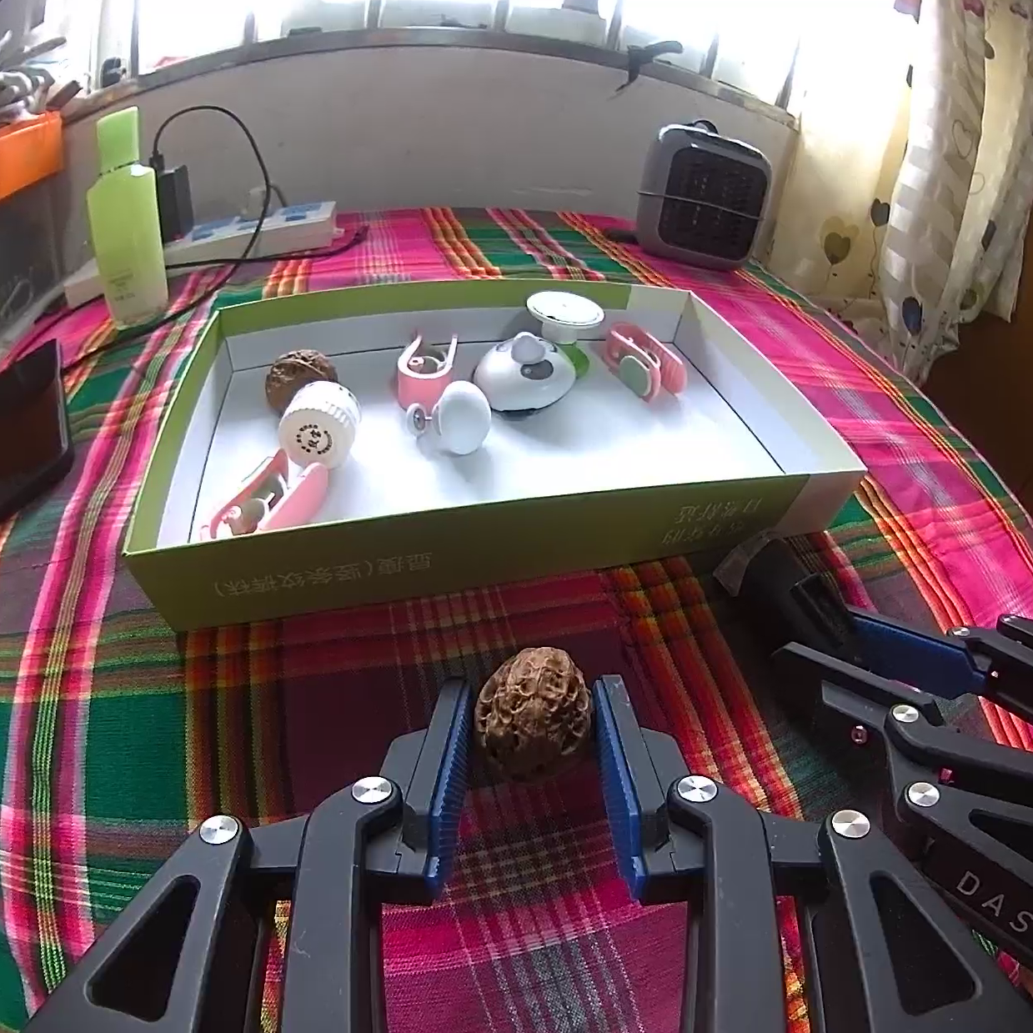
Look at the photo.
Which has more distance from the camera: the walnut at pixel [533, 710] or the pink clip at pixel [422, 372]?
(A) the walnut
(B) the pink clip
(B) the pink clip

Which is the closer of the two, the small grey heater at pixel [704, 183] or the shallow green-sided box at pixel [598, 473]?
(A) the small grey heater
(B) the shallow green-sided box
(B) the shallow green-sided box

Determine the distance from the walnut at pixel [533, 710] to the shallow green-sided box at pixel [598, 473].
(A) 35.9 centimetres
(B) 65.0 centimetres
(C) 19.9 centimetres
(D) 11.0 centimetres
(D) 11.0 centimetres

Find the true width of the walnut at pixel [533, 710].
(A) 1.3 centimetres
(B) 2.6 centimetres
(C) 5.2 centimetres
(D) 10.6 centimetres
(B) 2.6 centimetres

What is the direct line distance between the pink clip at pixel [422, 372] and the small grey heater at pixel [704, 183]?
(A) 33.6 centimetres
(B) 19.2 centimetres
(A) 33.6 centimetres

